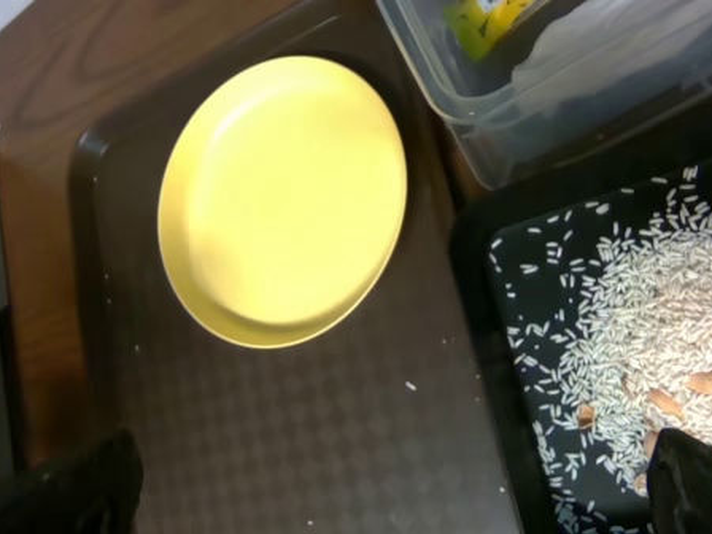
> Left/right offset of the black tray near [522, 204] with respect to the end effector?
Right 70 mm
> Left/right offset of the yellow plate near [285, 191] with respect to the end effector?
Left 69 mm
